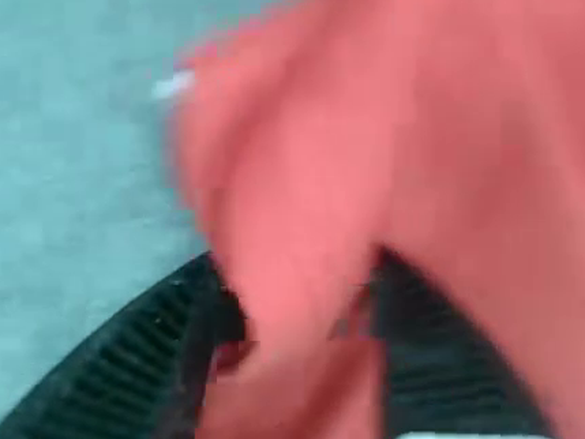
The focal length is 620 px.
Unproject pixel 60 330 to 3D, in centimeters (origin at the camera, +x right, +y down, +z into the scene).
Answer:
(-4.3, 2.1, 11.6)

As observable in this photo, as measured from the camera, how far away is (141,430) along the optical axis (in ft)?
0.285

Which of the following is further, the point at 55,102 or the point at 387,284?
the point at 387,284

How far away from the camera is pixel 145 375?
9.6cm

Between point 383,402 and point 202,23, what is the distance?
0.062 meters

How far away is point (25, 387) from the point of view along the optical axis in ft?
0.396

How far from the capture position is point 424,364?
0.097m

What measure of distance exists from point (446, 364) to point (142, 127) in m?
0.061

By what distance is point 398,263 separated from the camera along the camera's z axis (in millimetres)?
120

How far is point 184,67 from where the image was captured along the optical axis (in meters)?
0.096

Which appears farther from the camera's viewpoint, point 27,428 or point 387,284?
point 387,284

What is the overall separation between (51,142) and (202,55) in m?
0.028

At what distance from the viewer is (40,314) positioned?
113mm

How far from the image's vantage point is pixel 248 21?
94mm

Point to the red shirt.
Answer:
(460, 67)

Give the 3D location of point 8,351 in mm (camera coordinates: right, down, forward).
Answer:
(-53, 24, 116)
